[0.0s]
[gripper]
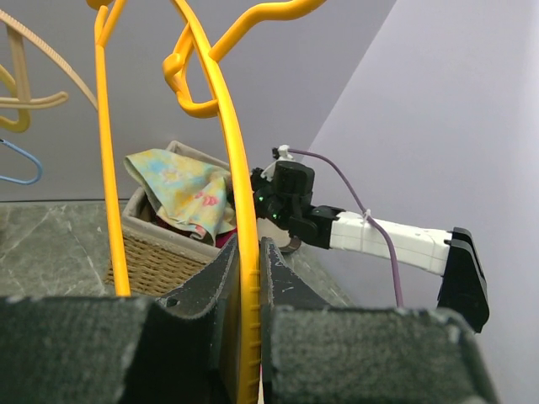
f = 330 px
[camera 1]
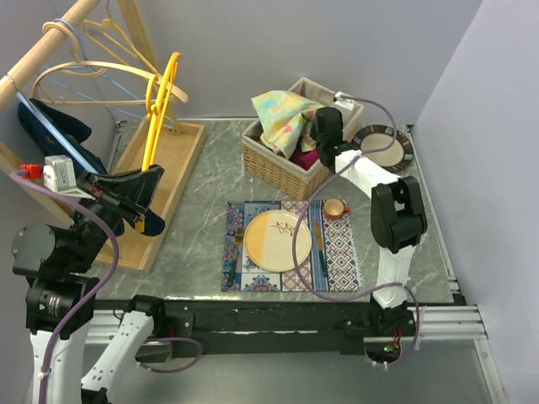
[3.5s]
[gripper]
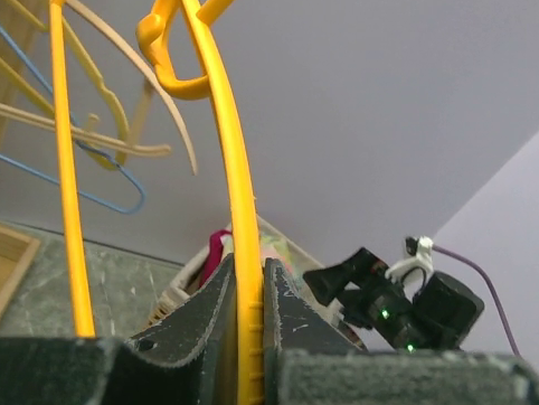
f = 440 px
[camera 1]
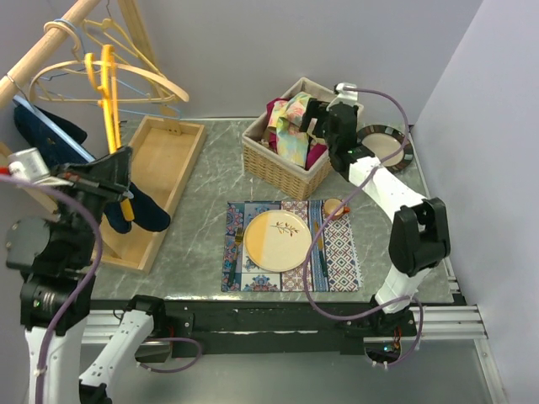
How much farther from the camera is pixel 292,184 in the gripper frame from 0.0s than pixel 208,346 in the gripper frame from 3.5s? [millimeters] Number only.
508
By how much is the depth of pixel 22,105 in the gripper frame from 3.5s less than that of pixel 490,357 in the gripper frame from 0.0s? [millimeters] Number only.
102
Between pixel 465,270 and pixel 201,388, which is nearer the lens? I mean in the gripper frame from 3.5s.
pixel 201,388
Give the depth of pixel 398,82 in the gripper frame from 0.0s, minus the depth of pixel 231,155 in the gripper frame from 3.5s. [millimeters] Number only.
771
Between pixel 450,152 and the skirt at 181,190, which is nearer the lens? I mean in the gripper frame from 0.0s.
skirt at 181,190
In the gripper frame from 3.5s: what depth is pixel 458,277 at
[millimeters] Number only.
1002
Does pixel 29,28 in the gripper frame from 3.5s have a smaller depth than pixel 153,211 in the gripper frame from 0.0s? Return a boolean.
true
